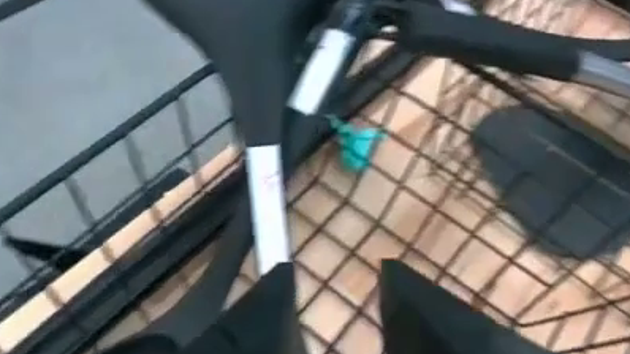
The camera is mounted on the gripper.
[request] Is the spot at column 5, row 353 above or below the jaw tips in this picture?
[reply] below
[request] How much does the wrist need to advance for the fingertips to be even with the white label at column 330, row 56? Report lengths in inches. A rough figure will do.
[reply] 5
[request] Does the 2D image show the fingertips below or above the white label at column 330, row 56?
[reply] below
